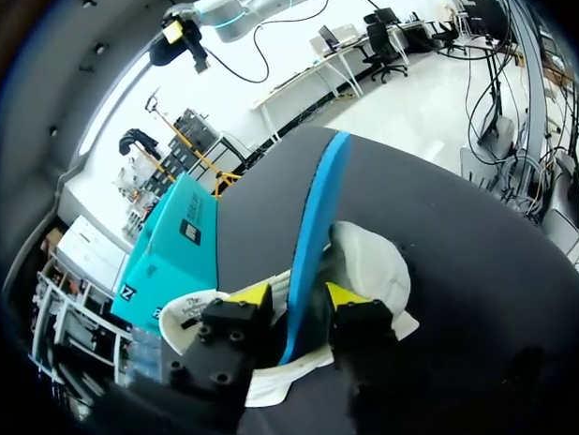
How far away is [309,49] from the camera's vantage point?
2.296 m

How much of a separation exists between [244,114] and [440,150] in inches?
102.55

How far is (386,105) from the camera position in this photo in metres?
1.846

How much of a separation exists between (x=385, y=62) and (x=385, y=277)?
3.405 metres

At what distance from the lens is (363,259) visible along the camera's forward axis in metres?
0.106

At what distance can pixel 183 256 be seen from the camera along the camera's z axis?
0.326 m

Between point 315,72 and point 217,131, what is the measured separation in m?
1.799

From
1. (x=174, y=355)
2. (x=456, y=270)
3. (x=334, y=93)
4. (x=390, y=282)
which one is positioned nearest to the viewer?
(x=390, y=282)

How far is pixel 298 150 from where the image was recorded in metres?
0.506

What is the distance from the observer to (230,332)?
2.81 inches

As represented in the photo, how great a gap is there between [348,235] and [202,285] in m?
0.311

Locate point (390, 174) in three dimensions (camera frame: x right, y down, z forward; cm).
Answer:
(14.9, -6.3, 26.1)

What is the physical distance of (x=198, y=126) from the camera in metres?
2.212

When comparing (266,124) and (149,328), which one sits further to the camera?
(266,124)

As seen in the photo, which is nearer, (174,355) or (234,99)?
(174,355)

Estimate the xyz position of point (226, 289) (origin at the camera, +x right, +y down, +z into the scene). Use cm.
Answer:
(-11.7, 13.2, 33.5)

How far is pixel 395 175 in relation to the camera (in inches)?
9.96

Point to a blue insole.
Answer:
(314, 229)
